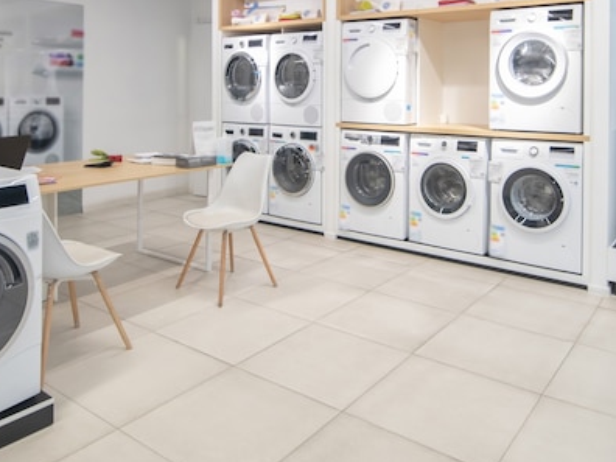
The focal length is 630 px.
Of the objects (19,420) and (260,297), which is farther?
(260,297)

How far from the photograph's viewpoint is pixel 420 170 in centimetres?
479

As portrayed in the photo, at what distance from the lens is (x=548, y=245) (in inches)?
168

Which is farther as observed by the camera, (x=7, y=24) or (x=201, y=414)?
(x=7, y=24)

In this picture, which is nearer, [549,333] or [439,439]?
[439,439]

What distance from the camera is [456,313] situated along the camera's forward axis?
12.3ft

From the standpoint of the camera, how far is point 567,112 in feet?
13.4

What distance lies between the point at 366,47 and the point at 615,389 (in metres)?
3.15

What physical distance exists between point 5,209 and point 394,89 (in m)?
3.37

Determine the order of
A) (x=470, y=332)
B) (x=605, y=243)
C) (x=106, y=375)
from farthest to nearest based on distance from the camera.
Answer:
(x=605, y=243), (x=470, y=332), (x=106, y=375)

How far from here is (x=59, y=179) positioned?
3.39m

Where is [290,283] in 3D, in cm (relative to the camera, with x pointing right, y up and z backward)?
(-12, -35, -423)

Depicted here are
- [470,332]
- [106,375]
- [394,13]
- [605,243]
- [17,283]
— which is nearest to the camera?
[17,283]

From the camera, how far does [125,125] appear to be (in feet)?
22.7

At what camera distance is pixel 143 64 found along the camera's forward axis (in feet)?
23.1

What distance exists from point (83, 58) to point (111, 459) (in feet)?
16.9

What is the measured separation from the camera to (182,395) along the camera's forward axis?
8.81 feet

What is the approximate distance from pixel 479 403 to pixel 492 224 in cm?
208

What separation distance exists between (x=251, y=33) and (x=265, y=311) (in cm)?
335

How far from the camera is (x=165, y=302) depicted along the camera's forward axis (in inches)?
150

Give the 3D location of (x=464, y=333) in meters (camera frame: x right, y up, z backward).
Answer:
(0.84, -0.55, -3.43)

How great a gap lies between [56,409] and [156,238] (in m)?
2.97

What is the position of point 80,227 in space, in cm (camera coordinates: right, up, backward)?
(-213, 3, -581)
